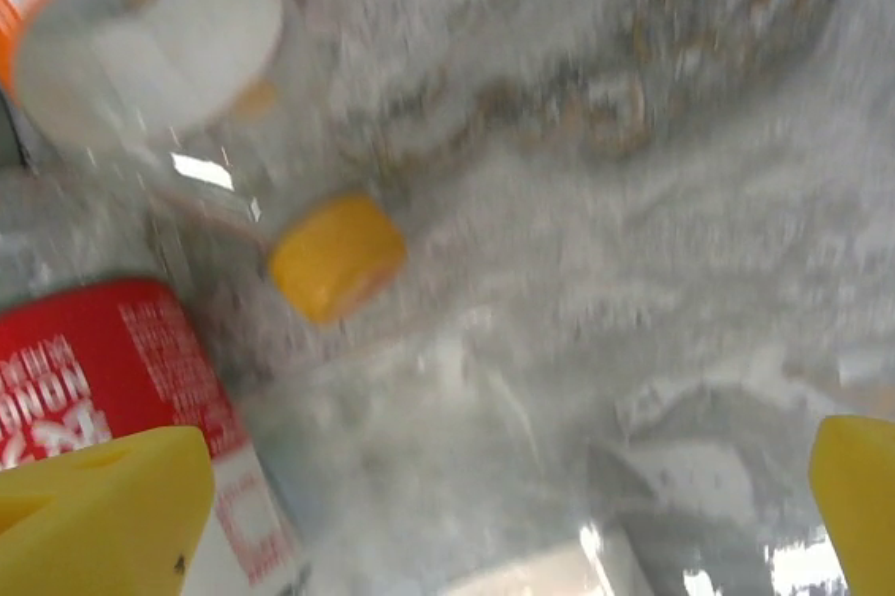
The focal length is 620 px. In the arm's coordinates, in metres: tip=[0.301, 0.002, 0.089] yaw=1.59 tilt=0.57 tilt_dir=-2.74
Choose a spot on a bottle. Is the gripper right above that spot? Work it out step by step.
Bottle: at (156, 53)
Going straight down, the gripper lands at: (577, 369)
Error right in the picture ≈ -0.090 m
Error up in the picture ≈ 0.080 m
Picture right, in the arm's axes = (cos(yaw), sin(yaw)) = (cos(1.59), sin(1.59)) = (-0.019, 1.000)
Picture up, in the arm's axes = (-sin(yaw), cos(yaw)) = (-1.000, -0.019)
Move = error right × picture right + error up × picture up = -0.090 × (-0.019, 1.000) + 0.080 × (-1.000, -0.019) = (-0.078, -0.092) m
Target = tip + move = (0.301, 0.002) + (-0.078, -0.092) = (0.223, -0.090) m
Distance to move = √((-0.078)² + (-0.092)²) = 0.121 m
Lined up (within 0.02 m)? 0.121 ≥ 0.02, so no
